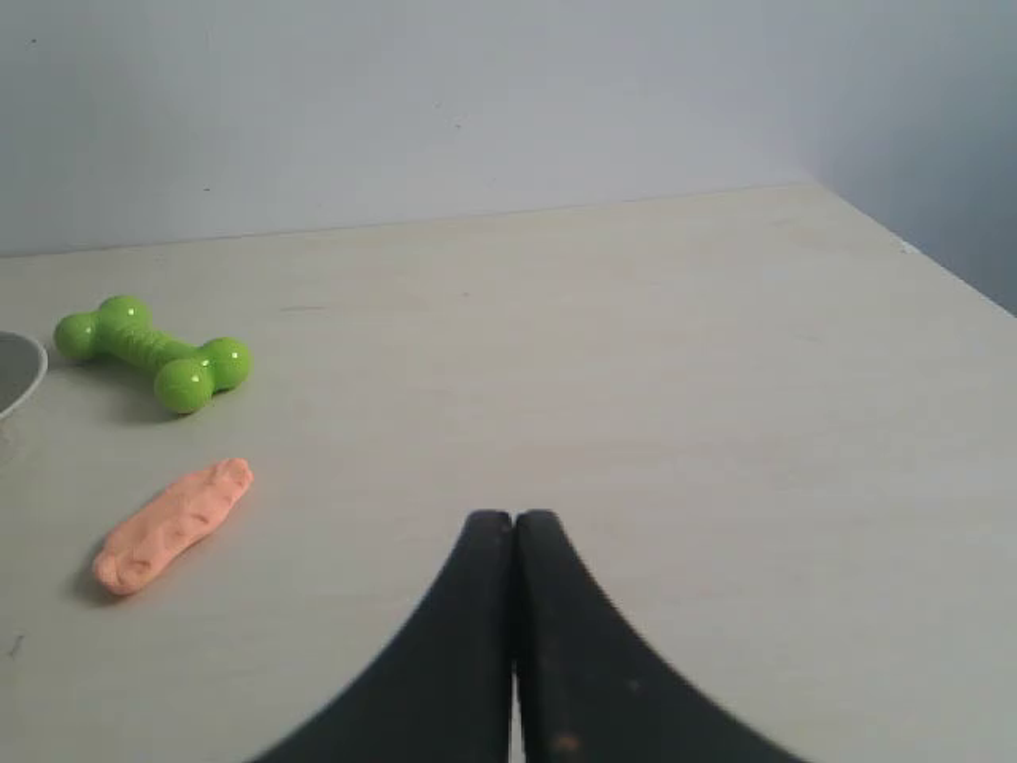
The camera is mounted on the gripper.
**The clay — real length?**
8.5 centimetres

